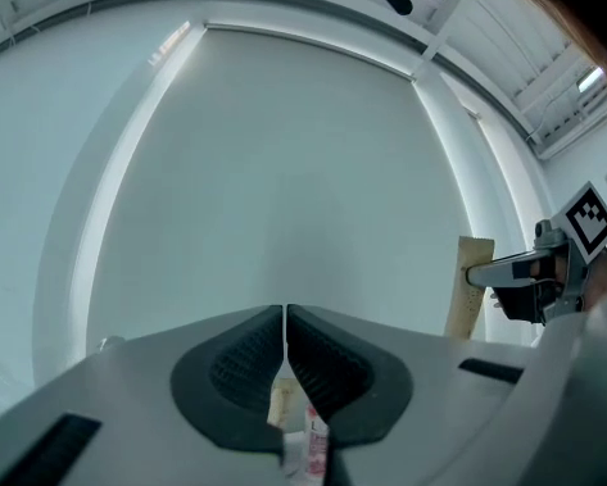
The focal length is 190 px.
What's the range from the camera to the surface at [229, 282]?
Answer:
499 mm
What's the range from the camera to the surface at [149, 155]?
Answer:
487 mm
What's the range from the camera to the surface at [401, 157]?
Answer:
855 mm
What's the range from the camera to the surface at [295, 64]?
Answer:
823 mm
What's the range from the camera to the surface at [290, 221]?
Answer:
595 mm
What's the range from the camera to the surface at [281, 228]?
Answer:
581 mm
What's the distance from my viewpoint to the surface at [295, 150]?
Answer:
666 mm
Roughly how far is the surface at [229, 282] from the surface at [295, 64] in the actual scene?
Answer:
1176 mm
